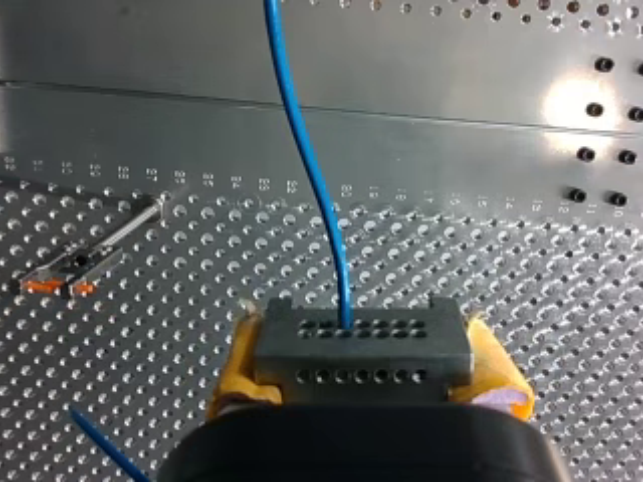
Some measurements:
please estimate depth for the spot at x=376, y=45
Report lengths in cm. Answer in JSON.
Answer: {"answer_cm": 41.0}
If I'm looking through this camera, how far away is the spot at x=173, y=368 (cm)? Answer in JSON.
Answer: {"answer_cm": 48.5}
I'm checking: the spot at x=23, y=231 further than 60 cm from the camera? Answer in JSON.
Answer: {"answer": false}
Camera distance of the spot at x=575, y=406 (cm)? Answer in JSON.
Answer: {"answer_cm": 48.4}
